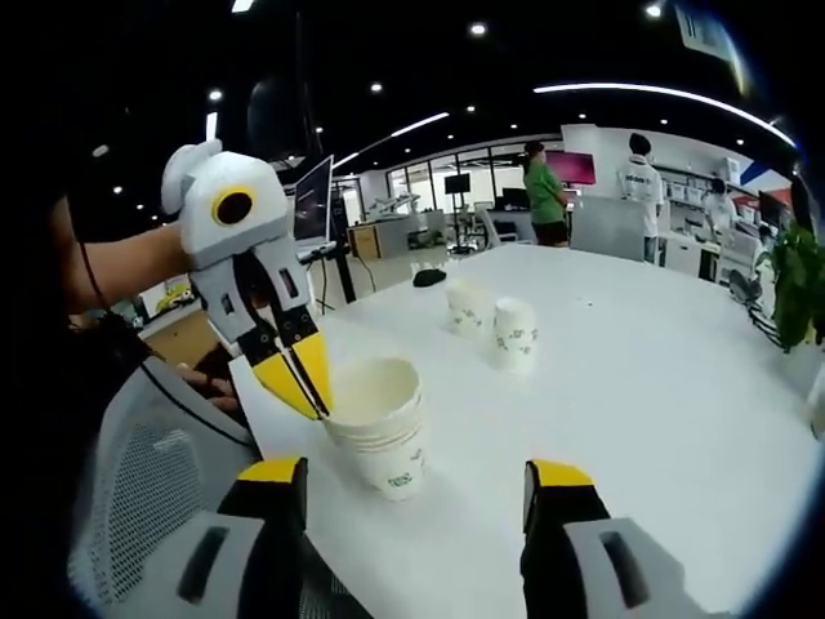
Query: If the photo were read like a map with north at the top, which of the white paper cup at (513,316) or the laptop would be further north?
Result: the laptop
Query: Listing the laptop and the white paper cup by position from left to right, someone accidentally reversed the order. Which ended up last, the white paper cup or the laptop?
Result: the laptop
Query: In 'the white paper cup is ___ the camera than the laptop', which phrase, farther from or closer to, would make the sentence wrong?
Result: farther from
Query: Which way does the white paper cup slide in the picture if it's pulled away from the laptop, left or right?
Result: right
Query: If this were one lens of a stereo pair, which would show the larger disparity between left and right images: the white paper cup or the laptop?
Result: the white paper cup
